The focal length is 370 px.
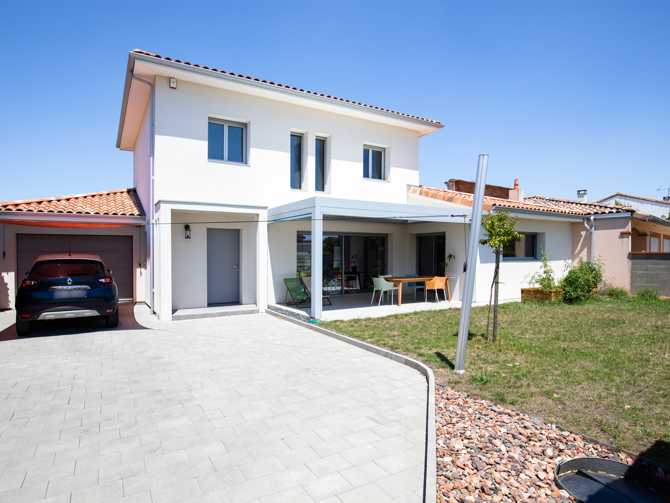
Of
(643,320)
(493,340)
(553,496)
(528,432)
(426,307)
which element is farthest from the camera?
(426,307)

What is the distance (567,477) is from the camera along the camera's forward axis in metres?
2.95

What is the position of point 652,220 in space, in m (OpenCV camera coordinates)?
(11.98, -1.16, 14.03)

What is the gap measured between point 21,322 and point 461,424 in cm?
847

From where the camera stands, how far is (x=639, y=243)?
17.1 m

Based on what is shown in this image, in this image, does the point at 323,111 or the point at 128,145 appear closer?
the point at 323,111

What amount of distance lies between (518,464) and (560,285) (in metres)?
11.1

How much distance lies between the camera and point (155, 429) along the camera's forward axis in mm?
3613

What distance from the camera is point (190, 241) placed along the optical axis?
10131mm

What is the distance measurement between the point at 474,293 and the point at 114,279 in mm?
11768

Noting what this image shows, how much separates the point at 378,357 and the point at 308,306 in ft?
16.0

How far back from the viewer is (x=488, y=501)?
8.47 feet

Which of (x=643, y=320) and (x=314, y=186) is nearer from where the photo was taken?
(x=643, y=320)

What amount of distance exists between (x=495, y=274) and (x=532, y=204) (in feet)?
34.2

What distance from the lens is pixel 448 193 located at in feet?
43.5

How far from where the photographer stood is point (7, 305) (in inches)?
410

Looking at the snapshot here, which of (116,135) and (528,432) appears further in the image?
(116,135)

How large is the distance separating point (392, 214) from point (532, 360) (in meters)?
5.05

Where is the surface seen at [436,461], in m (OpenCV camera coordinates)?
(0.83, 1.72, 3.01)

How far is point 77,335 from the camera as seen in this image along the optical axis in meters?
7.70

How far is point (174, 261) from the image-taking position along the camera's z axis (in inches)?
391

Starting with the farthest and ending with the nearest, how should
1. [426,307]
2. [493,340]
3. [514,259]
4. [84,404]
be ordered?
[514,259] > [426,307] > [493,340] > [84,404]

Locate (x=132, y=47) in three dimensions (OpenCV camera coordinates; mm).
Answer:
(-4692, -4703, 8360)
